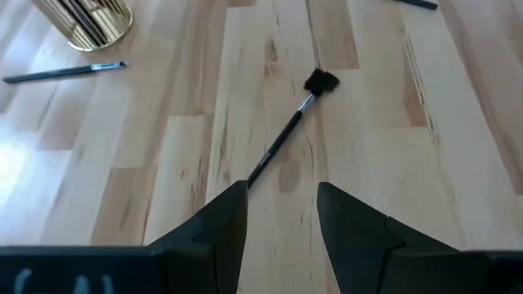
Going by the picture alone, is the handle at column 274, row 147 up or down from the thin black-handled makeup brush at column 322, row 82? One word.
Answer: down
To line up with the thin black-handled makeup brush at column 322, row 82, should the gripper slide right or left?
Answer: right
